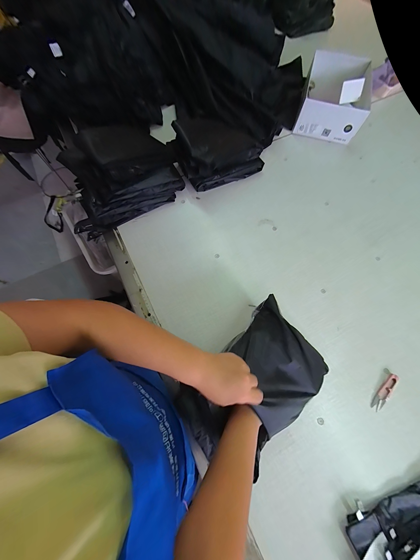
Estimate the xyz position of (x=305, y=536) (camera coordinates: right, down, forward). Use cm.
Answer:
(19.0, 51.1, 39.6)

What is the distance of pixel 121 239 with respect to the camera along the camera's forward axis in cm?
63.5

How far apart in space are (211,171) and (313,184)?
1.299 ft

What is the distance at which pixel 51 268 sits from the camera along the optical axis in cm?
150.8

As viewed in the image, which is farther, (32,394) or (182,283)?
(182,283)

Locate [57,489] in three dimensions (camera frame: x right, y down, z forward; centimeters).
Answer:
(-11.6, 15.9, 15.1)

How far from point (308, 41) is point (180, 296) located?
191.1cm

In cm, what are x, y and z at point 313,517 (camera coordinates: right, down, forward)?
(21.0, 48.3, 40.6)

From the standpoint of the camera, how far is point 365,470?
43.5 centimetres

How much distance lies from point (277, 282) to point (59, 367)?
0.530 meters

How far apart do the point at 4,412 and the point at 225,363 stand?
25.6cm

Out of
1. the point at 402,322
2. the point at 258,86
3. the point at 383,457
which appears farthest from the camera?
the point at 258,86

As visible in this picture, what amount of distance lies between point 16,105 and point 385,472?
6.567 feet

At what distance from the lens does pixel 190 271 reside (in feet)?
1.989

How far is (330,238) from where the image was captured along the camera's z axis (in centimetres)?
66.1

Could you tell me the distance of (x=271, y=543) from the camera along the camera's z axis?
395mm

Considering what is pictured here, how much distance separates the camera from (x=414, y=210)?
27.72 inches

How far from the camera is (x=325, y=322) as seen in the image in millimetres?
549

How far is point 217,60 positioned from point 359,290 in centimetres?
116.2

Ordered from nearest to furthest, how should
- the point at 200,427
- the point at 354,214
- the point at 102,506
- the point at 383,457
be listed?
the point at 102,506 < the point at 200,427 < the point at 383,457 < the point at 354,214

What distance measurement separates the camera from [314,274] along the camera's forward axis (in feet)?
1.983

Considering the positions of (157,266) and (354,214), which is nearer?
(157,266)

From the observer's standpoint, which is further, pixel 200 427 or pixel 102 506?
pixel 200 427
